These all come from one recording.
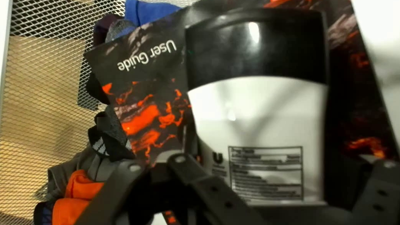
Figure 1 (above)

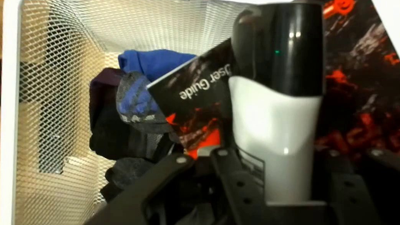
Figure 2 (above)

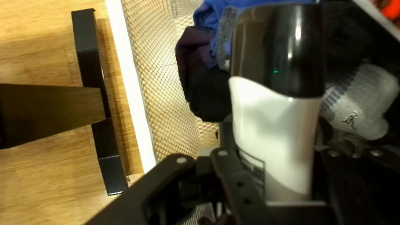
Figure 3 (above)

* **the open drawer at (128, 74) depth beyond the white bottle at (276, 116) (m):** 0.104
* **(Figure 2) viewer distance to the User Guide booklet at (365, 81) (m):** 0.163
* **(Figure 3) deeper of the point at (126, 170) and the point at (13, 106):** point at (126, 170)
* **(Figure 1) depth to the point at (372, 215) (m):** 0.082
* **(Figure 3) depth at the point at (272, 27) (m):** 0.114
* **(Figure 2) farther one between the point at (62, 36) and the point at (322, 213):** point at (62, 36)
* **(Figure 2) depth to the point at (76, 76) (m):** 0.320
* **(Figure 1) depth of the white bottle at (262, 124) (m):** 0.119
